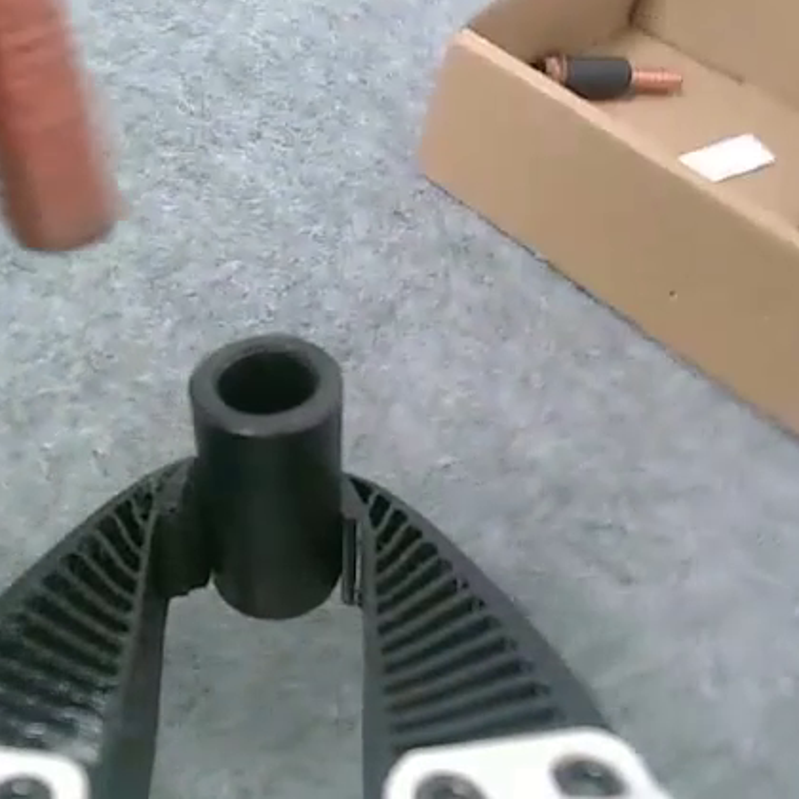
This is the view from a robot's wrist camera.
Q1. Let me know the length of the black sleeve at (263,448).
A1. My estimate is 0.044m.

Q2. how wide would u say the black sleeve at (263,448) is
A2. Around 0.019m, I'd say.

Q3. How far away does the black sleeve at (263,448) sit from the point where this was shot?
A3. It's 0.109m away.

